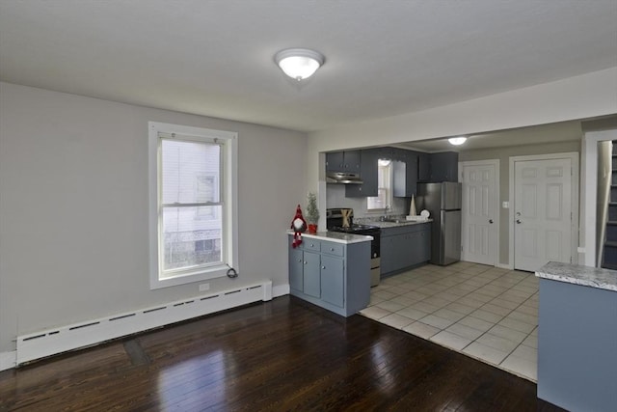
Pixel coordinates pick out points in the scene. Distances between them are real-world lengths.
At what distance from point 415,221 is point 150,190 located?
4.53 m

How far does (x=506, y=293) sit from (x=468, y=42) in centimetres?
395

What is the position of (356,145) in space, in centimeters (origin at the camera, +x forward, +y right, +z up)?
(406, 62, 78)

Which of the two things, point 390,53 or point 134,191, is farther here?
point 134,191

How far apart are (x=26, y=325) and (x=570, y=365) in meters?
4.34

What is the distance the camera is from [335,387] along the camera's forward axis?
241 cm

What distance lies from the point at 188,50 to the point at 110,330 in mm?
2793

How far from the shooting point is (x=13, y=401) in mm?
2260

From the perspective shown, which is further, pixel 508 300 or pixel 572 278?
pixel 508 300

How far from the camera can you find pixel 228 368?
2672 millimetres

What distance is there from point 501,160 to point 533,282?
227cm

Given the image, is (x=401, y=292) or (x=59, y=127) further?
(x=401, y=292)

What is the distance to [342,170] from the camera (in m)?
4.95

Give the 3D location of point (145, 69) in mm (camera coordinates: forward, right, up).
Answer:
(2332, -1209, 1006)

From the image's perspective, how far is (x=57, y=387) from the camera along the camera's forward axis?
7.96 ft

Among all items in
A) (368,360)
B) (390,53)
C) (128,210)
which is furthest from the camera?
(128,210)

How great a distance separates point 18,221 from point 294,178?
121 inches

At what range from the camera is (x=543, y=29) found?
1.74 metres

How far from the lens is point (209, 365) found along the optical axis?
8.92 feet

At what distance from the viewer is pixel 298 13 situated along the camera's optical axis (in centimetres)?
158

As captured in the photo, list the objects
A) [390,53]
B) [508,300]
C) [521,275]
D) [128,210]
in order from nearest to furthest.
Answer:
[390,53], [128,210], [508,300], [521,275]

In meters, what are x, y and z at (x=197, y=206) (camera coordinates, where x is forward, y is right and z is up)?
(3.84, -1.36, 0.00)

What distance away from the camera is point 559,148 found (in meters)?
5.38
